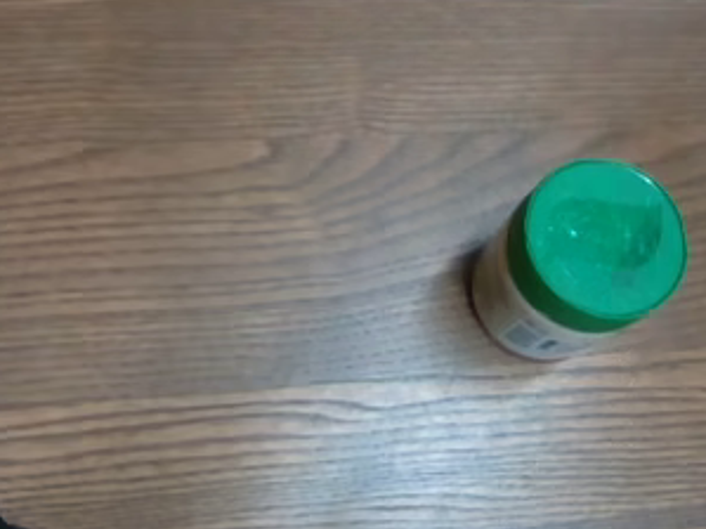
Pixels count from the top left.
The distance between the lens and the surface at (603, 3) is 0.423 m.
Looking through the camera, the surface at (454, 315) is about 0.361 m away.
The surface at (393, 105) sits 0.391 m from the camera.
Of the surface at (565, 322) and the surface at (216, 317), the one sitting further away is the surface at (216, 317).
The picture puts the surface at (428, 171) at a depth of 0.382 m.
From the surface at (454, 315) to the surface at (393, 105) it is 0.112 m.
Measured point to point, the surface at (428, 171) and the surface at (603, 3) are 0.147 m apart.
